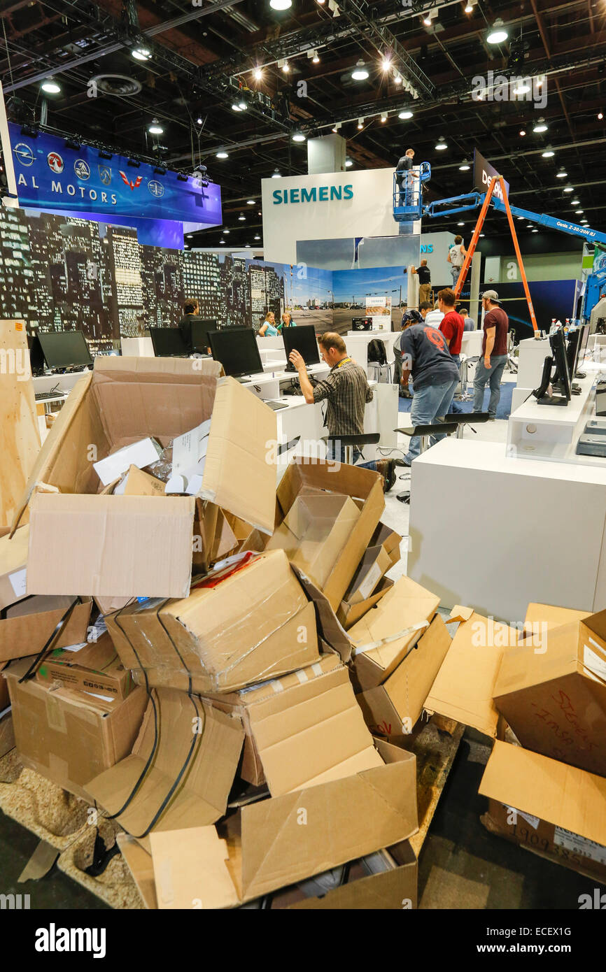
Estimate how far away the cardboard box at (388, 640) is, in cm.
171.1
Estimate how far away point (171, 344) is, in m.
4.703
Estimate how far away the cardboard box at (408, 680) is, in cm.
161.6
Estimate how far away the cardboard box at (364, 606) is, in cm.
172.9
